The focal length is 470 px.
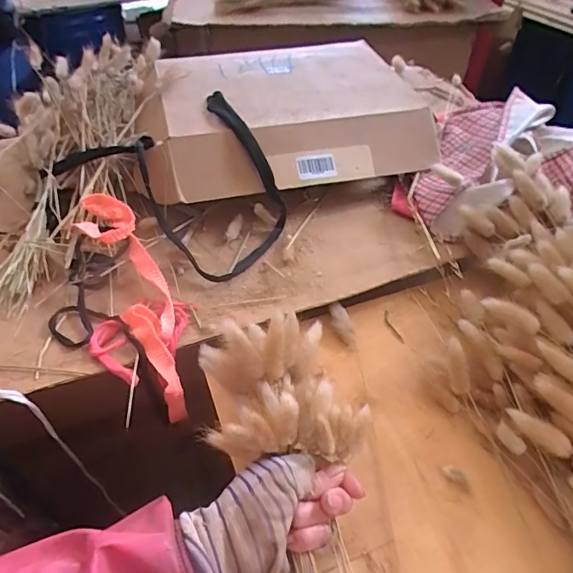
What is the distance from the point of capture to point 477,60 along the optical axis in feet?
4.48

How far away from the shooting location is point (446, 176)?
1.829 feet

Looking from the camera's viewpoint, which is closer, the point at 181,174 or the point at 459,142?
the point at 181,174

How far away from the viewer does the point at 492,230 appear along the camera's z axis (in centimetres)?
52.1

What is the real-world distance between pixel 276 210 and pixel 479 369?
0.956 feet

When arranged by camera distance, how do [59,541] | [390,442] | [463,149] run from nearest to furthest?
[59,541], [390,442], [463,149]

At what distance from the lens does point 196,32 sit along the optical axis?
1.07 m

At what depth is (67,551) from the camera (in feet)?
1.06

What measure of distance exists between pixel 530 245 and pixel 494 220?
60 mm

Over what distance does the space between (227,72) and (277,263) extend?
0.955 feet

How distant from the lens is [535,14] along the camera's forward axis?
1.23m

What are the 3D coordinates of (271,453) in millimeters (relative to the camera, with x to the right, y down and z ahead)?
(-11, 125, 356)

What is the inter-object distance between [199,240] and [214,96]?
0.624 ft

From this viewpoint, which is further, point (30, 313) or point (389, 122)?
point (389, 122)

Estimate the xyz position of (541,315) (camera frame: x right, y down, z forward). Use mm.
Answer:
(230, 26, 426)

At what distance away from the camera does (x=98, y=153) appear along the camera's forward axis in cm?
58.2

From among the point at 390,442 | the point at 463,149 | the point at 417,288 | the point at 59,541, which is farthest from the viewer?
the point at 463,149

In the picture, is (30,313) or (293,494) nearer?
(293,494)

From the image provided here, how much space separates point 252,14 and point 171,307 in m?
0.78

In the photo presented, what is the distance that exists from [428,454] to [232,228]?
32.8 centimetres

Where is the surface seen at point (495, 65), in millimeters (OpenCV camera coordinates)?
(634, -670, 1431)

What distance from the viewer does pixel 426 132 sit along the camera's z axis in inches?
23.70

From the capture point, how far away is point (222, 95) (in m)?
0.59
